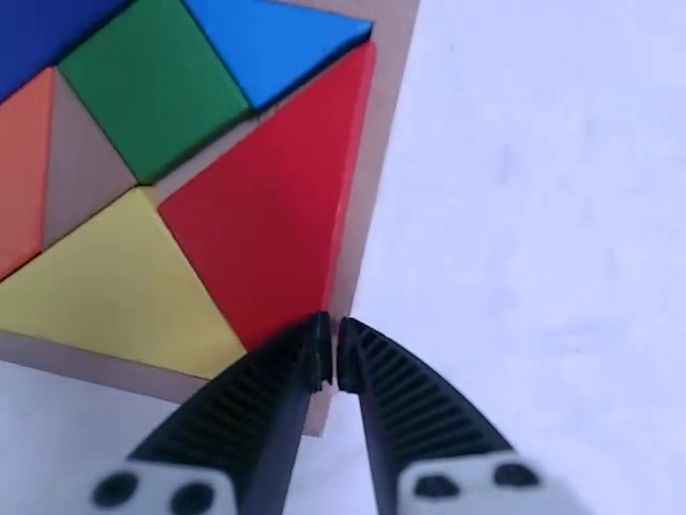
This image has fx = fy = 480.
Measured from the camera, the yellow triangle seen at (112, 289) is 13.7 centimeters away.
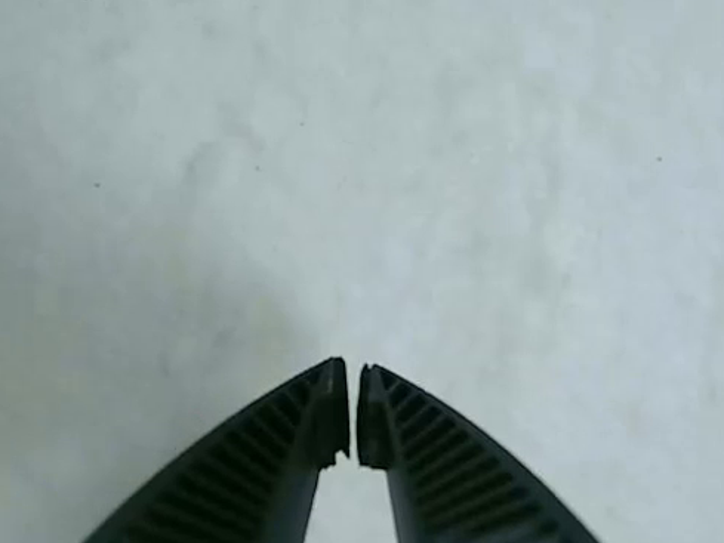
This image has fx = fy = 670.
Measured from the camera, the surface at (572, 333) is 15.3 centimeters away.
